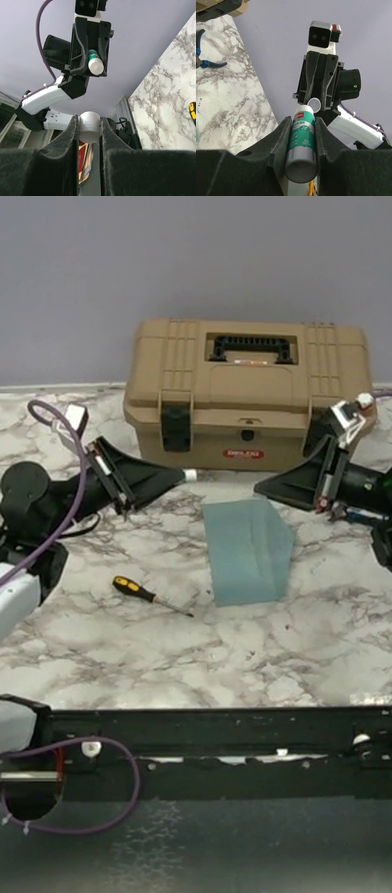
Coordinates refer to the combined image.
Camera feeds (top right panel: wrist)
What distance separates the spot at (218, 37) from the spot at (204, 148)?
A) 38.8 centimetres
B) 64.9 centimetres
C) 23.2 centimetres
A)
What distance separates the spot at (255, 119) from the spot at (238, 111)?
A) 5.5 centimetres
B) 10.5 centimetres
B)
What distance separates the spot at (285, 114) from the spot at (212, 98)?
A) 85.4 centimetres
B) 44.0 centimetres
B)
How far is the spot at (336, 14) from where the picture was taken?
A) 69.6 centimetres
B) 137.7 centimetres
A)
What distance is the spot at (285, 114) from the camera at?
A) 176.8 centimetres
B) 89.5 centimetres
B)
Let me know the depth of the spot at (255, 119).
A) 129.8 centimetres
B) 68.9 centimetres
B)
